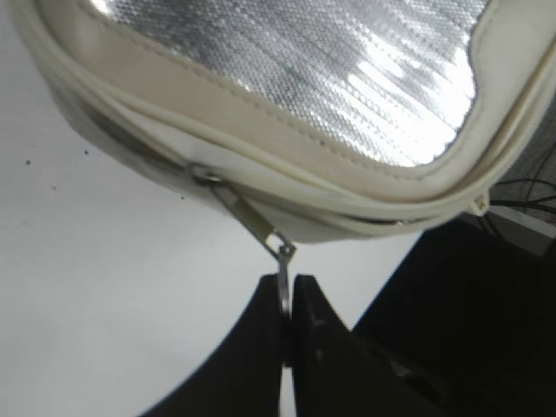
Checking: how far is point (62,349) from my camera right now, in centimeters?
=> Around 24.6 cm.
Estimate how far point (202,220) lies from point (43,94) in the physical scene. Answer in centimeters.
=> Estimated: 11.1 cm.
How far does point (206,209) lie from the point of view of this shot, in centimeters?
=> Around 26.2 cm.
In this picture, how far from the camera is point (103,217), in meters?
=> Estimated at 0.247 m.
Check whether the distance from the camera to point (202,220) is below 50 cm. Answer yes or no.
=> Yes
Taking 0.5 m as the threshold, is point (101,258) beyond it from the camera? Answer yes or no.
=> No
